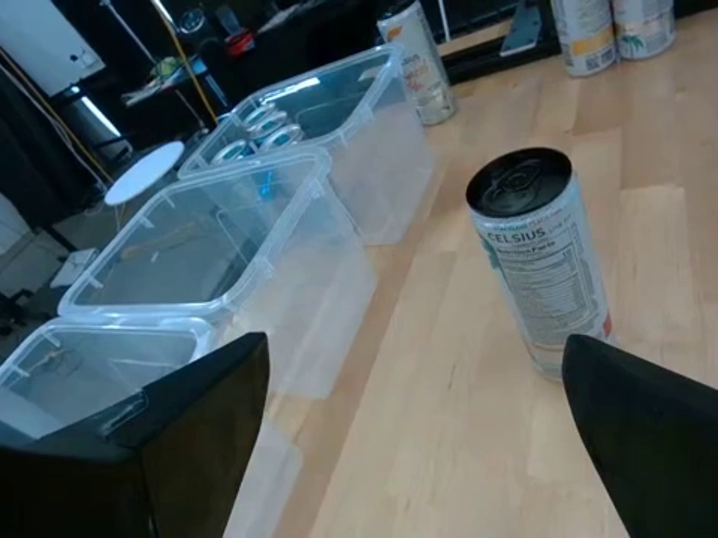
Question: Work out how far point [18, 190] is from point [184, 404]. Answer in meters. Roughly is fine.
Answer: approximately 4.69 m

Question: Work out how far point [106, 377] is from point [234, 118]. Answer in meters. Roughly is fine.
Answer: approximately 0.36 m

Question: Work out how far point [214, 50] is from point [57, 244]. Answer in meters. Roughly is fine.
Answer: approximately 2.39 m

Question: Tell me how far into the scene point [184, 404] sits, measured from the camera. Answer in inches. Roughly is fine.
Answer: approximately 3 in

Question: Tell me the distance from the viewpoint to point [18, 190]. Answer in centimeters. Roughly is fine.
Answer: approximately 385 cm

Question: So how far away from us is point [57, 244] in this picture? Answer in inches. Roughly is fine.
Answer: approximately 150 in

